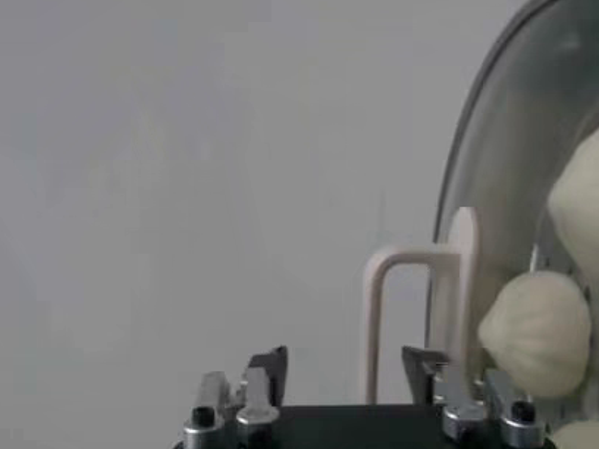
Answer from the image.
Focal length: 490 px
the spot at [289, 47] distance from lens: 53.8 centimetres
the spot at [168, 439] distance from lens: 54.8 centimetres
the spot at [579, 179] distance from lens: 21.2 centimetres
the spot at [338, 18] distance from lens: 53.6 centimetres
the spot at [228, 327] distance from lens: 54.5 centimetres
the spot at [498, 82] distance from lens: 25.7 centimetres
